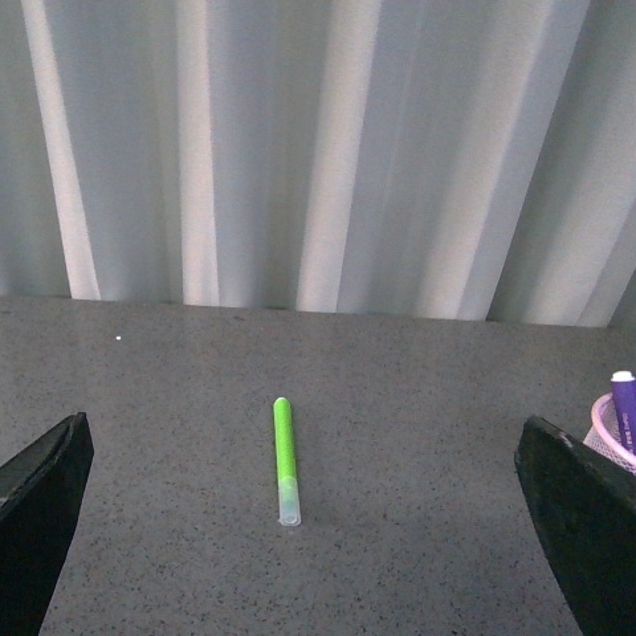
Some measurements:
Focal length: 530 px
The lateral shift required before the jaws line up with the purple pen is 263 mm to the right.
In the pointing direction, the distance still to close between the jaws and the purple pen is 230 mm.
